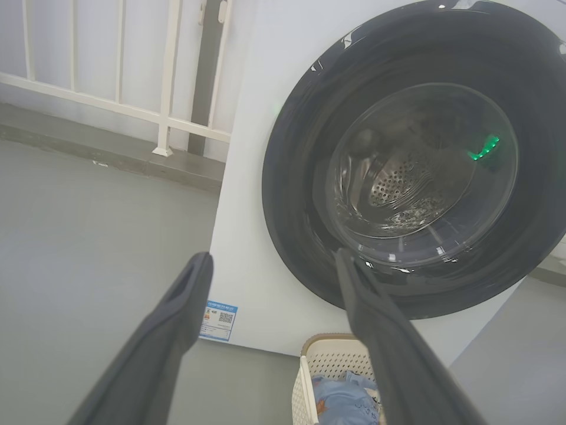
Input: The white railing near (82, 97) is how far from pixel (281, 181)?
A. 127.1 centimeters
B. 60.8 centimeters
Output: A
Input: Checking: how far is the door near (295, 195) from my camera right now?
A. 87.8 centimeters
B. 173.9 centimeters
C. 44.4 centimeters
Output: C
Input: Taking pixel (392, 392) as the reference, how far behind it is the white railing near (82, 97) in depth?
A. 118.2 centimeters
B. 174.4 centimeters
Output: A
Input: Is pixel (200, 201) farther from the camera than pixel (358, 76), or is it the other way around?
A. pixel (200, 201)
B. pixel (358, 76)
Output: A
Input: Between pixel (365, 304) and pixel (330, 131), which is nearer the lens?
A. pixel (330, 131)
B. pixel (365, 304)
Output: B
Input: If I'm looking through this camera, how far away is pixel (349, 153)?
A. 100.9 centimeters
B. 46.3 centimeters
C. 219.8 centimeters
Output: B
Input: Say the depth of pixel (281, 181).
A. 42.7 centimeters
B. 27.6 centimeters
C. 102.1 centimeters
D. 66.0 centimeters
Output: A
